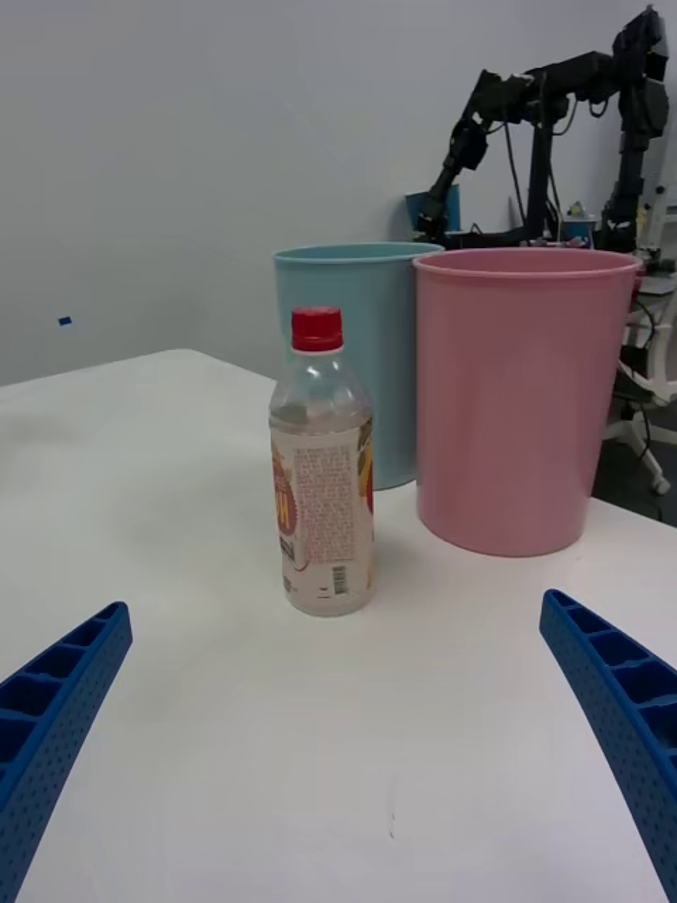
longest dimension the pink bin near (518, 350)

Maybe 26.5 centimeters.

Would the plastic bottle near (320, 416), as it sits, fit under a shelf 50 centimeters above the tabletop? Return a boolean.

true

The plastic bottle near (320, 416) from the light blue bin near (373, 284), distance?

The distance is about 18.2 centimeters.

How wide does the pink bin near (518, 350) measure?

It's about 14.4 centimeters across.

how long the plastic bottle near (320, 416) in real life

20.8 centimeters.

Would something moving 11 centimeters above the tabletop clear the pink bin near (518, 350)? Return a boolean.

false

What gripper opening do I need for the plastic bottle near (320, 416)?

Approximately 6.4 centimeters.

